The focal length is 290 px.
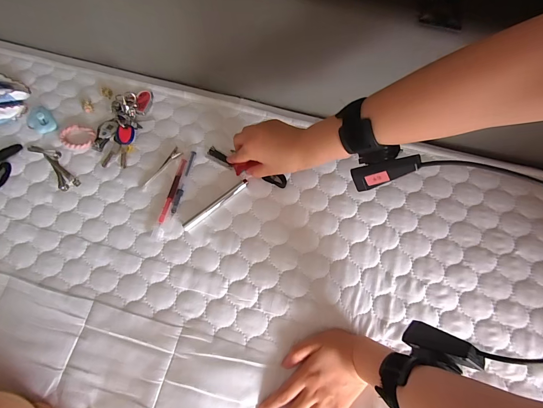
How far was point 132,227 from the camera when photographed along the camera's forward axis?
43.1 cm

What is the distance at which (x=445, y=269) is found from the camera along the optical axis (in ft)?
1.296

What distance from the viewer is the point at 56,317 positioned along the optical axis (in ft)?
1.291

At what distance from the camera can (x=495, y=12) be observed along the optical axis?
35.8cm

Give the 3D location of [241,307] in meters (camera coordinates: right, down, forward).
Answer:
(-0.041, 0.142, 0.392)

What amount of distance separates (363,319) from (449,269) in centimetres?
13.8

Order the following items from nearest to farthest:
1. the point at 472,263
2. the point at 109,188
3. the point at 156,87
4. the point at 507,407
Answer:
the point at 507,407 → the point at 472,263 → the point at 109,188 → the point at 156,87

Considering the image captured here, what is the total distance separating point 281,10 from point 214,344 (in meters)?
0.425

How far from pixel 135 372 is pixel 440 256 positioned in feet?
1.429

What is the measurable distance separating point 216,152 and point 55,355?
35.5 centimetres

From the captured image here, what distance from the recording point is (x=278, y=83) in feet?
1.449

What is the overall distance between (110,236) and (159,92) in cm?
25.6

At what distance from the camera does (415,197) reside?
428mm

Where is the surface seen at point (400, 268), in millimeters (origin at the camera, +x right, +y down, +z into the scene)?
(180, 90, 399)

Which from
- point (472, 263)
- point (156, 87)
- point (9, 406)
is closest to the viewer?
point (9, 406)

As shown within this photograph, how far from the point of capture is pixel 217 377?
36.2 centimetres

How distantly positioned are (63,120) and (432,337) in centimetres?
61.7

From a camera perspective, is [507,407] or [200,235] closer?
[507,407]

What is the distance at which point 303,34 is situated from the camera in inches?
14.16

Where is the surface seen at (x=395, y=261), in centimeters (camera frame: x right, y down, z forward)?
(17.4, 8.0, 40.3)

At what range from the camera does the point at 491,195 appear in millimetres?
421

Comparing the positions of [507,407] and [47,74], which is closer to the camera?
[507,407]

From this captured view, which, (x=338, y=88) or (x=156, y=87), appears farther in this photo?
(x=156, y=87)
